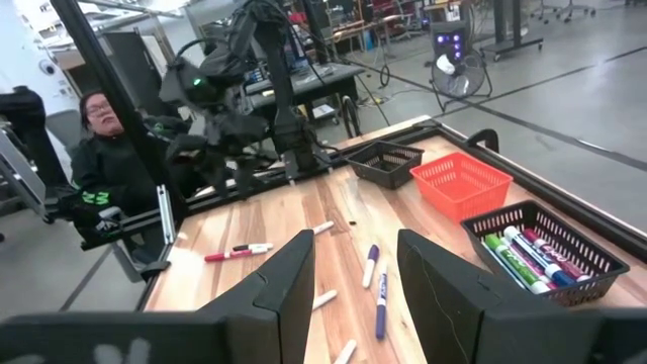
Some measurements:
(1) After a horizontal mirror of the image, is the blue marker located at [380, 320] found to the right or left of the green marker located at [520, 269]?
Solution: right
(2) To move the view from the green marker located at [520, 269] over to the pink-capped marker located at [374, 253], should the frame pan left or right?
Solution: left
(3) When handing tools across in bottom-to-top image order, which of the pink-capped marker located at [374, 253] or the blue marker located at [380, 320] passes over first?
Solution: the blue marker
